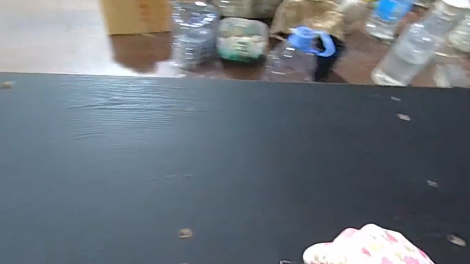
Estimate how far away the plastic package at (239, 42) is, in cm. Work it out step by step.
Endpoints: (216, 39), (268, 39)
True size ~ 11.4 cm
Size in pixels = 268 - 216 = 52 px
Focal length ~ 300 px
Depth = focal length * true size / size in pixels = 300 * 11.4 / 52 = 65.8 cm
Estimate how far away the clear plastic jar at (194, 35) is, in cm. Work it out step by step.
Endpoints: (191, 1), (191, 70)
True size ~ 15.0 cm
Size in pixels = 70 - 1 = 69 px
Depth = focal length * true size / size in pixels = 300 * 15.0 / 69 = 65.2 cm
